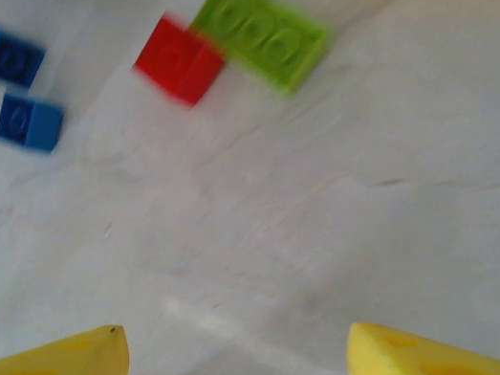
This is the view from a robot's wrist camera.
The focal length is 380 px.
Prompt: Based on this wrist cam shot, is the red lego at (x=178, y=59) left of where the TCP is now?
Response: yes

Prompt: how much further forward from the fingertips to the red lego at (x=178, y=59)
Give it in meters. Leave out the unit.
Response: 0.124

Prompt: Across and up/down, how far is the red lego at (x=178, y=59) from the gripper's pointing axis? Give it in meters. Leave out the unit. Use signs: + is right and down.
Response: -0.027, -0.054

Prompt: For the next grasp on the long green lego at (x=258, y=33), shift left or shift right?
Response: right

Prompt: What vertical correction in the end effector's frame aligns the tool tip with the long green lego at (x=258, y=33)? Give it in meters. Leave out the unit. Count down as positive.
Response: -0.066

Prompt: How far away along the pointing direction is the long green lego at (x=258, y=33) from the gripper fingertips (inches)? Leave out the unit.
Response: 4.9

